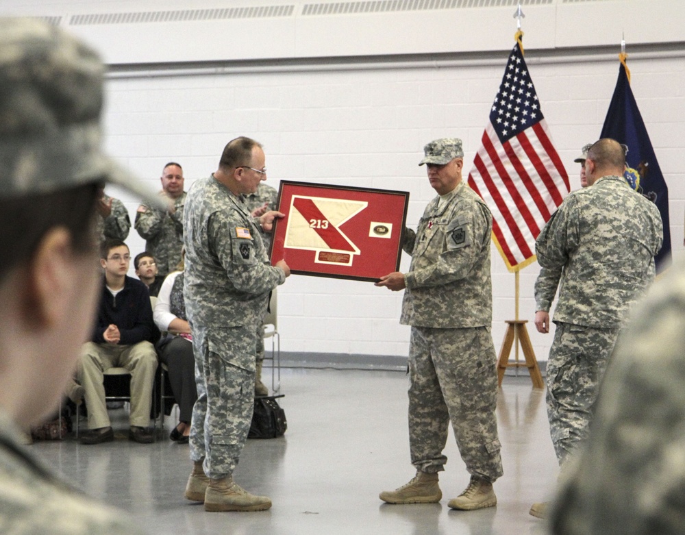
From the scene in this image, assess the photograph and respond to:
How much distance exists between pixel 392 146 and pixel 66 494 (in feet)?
52.4

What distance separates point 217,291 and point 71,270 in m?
6.69

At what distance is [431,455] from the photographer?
8180 millimetres

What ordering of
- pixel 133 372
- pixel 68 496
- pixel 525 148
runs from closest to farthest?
pixel 68 496, pixel 133 372, pixel 525 148

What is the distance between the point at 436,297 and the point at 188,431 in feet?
11.0

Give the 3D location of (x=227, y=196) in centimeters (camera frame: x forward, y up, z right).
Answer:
(781, 30, -49)

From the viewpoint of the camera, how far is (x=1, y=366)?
112cm

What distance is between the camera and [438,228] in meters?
8.26

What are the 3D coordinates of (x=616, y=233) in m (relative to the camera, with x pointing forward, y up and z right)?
(7.70, 0.14, 1.16)

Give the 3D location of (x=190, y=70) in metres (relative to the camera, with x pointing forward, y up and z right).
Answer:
(17.88, 1.94, -1.49)

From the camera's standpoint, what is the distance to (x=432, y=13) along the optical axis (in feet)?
54.3

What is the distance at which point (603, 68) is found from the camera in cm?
1584

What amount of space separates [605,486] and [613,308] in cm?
688

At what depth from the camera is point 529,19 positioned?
52.4ft

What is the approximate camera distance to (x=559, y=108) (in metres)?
16.1

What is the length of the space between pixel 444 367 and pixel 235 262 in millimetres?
1055

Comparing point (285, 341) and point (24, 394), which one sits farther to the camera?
point (285, 341)

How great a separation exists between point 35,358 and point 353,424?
10776 millimetres

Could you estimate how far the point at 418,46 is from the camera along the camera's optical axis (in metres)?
16.7

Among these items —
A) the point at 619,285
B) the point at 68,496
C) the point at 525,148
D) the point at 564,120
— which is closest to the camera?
the point at 68,496

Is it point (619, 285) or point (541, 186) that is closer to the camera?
point (619, 285)

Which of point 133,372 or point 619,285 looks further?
point 133,372

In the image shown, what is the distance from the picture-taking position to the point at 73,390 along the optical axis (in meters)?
11.1
